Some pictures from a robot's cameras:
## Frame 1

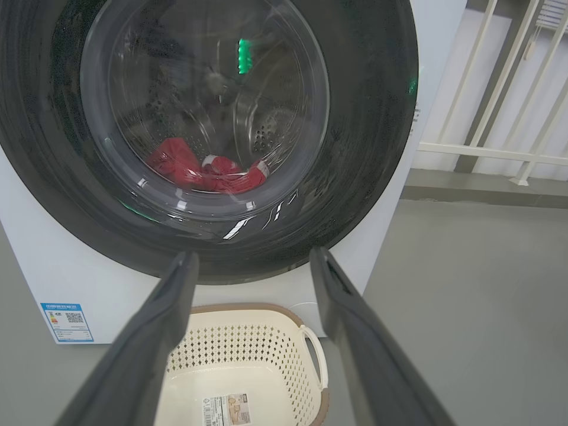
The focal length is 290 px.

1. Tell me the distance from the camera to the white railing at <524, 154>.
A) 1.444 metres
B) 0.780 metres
A
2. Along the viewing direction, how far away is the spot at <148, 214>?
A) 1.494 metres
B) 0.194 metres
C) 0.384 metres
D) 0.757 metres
C
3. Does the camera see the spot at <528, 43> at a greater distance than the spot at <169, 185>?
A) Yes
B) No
A
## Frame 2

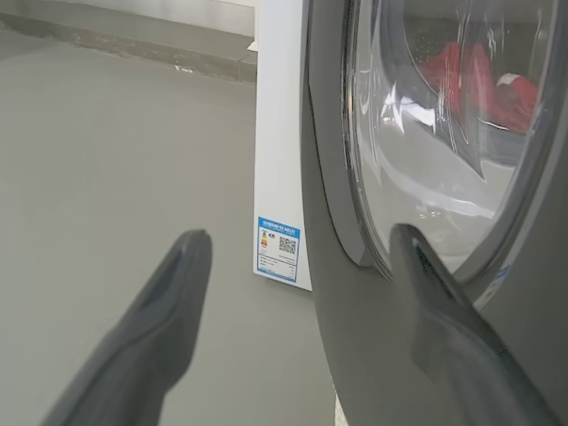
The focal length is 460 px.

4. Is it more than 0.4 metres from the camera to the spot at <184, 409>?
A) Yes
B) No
A
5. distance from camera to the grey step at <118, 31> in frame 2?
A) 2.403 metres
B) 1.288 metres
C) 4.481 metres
B
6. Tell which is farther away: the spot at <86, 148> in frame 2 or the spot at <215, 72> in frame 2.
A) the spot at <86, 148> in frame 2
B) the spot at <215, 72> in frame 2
B
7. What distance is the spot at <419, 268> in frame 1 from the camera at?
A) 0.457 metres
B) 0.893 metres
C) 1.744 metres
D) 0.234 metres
B
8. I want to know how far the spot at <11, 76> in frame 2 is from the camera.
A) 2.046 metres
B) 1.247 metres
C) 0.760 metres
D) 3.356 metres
B
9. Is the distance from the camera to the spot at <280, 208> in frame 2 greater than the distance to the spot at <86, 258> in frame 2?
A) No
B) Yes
A
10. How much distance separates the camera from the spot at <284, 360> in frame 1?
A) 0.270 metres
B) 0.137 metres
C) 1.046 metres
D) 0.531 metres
D
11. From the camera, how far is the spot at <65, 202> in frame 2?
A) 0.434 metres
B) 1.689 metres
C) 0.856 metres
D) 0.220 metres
C
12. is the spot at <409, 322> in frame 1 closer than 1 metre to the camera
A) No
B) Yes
B
